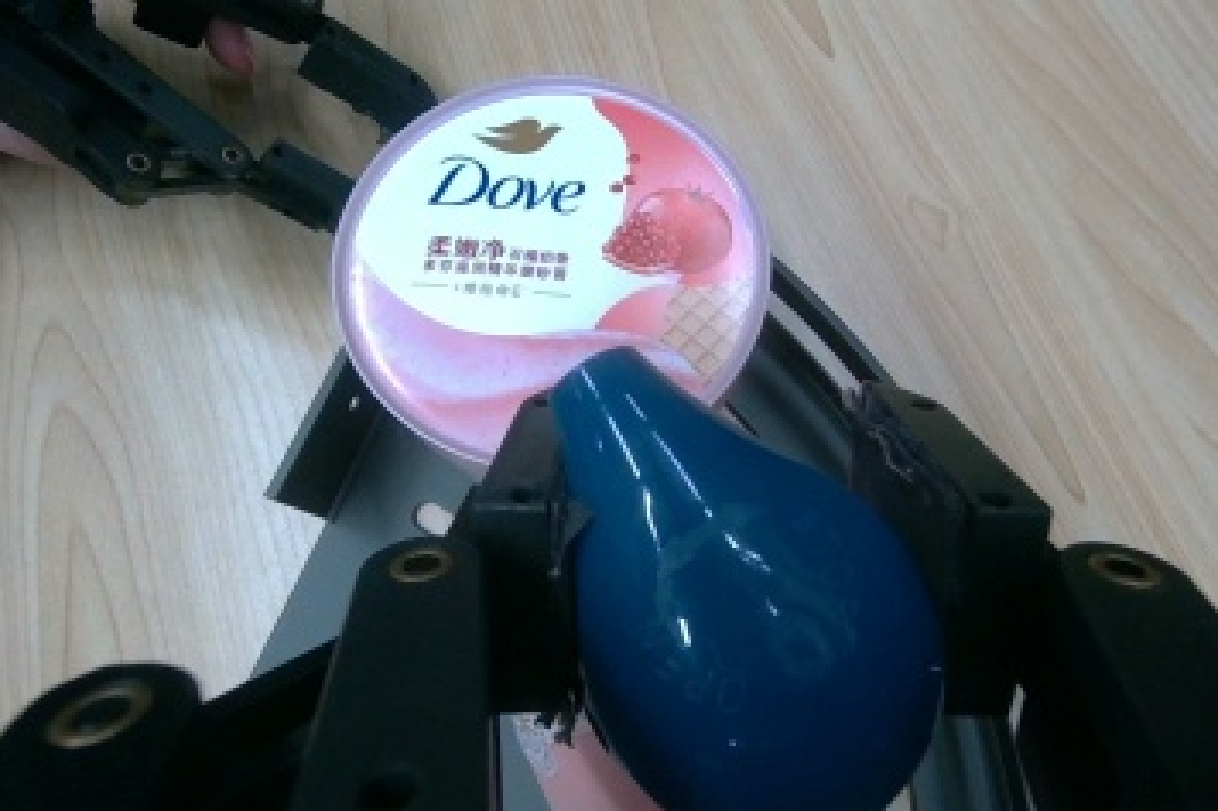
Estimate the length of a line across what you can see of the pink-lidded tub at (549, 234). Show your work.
True size ~ 9.4 cm
Edge pixels: (339, 320), (749, 201)
Size in pixels = sqrt((749 - 339)**2 + (320 - 201)**2) = 427 px
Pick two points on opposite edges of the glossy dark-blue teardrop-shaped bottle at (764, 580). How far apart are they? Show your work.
True size ~ 3.5 cm
Edge pixels: (581, 601), (911, 564)
Size in pixels = sqrt((911 - 581)**2 + (601 - 564)**2) = 332 px
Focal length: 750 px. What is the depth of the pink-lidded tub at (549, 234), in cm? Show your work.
Depth = focal length * true size / size in pixels = 750 * 9.4 / 427 = 16.5 cm
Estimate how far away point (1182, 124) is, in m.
0.266
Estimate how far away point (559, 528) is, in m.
0.080
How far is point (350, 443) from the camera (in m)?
0.212
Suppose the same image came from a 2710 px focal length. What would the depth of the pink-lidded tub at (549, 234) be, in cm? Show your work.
Depth = focal length * true size / size in pixels = 2710 * 9.4 / 427 = 59.7 cm
